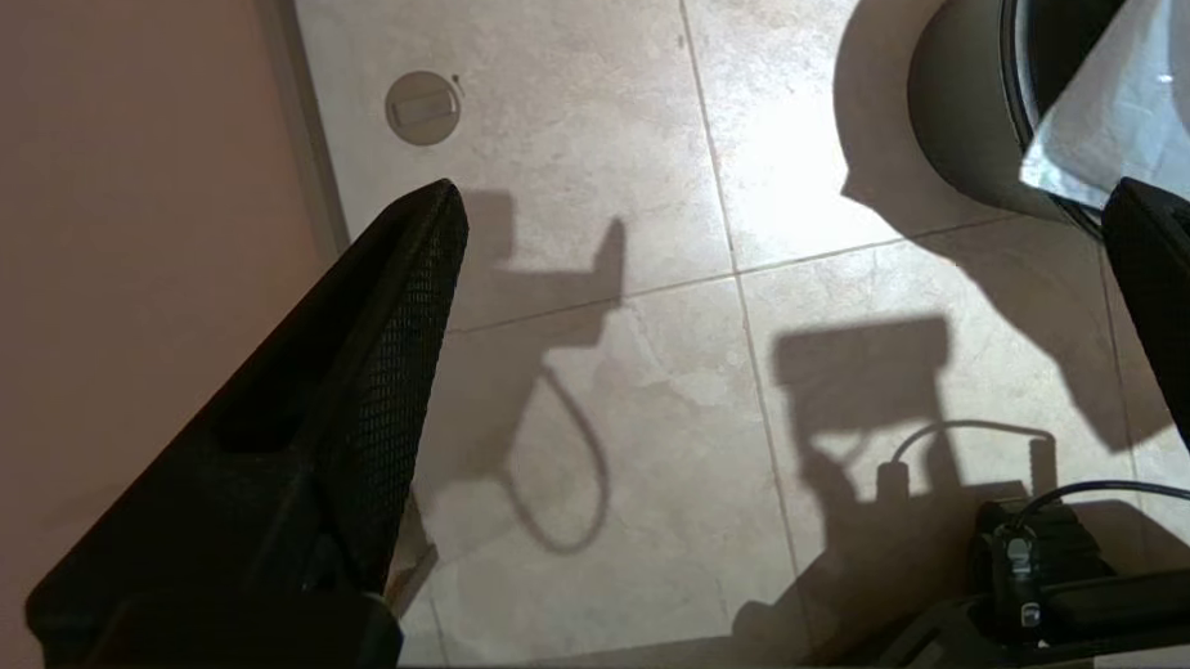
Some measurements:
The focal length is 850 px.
> What width must the gripper clear to close on the round floor drain at pixel (426, 108) (inches)? Number only.
2.3
> Tell me the distance from the camera to the round floor drain at pixel (426, 108). Use inches. Number only.
26.7
